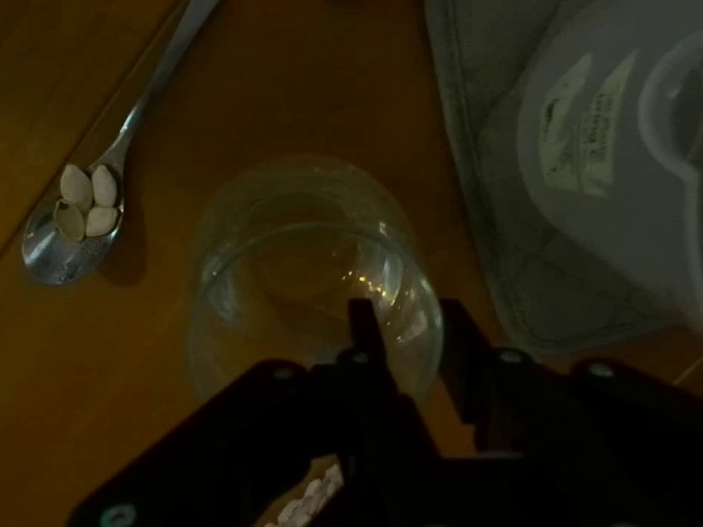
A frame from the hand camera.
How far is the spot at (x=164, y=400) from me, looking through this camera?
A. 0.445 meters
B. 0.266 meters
B
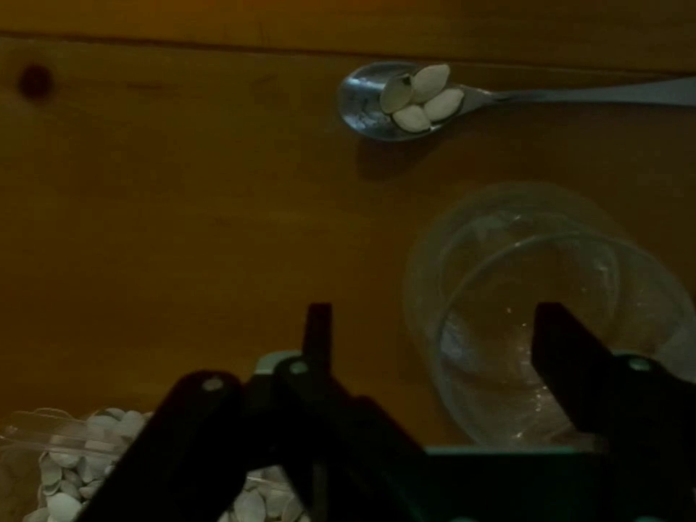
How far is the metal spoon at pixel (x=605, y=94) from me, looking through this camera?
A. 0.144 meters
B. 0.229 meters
B
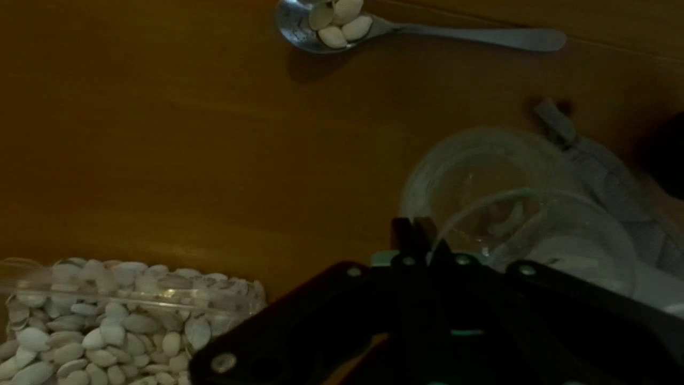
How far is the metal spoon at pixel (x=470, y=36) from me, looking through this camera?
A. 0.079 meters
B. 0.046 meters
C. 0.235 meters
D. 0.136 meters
C
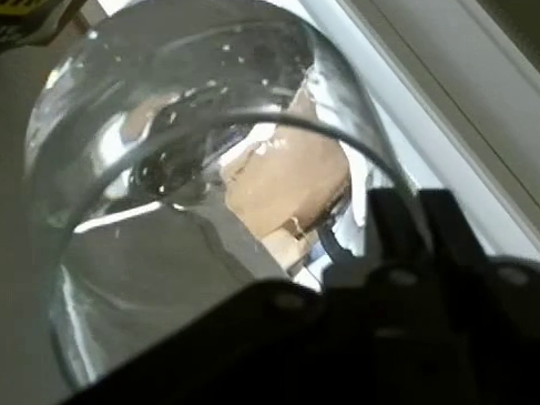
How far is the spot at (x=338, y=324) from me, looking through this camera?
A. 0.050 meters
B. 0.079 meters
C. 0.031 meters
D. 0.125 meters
D
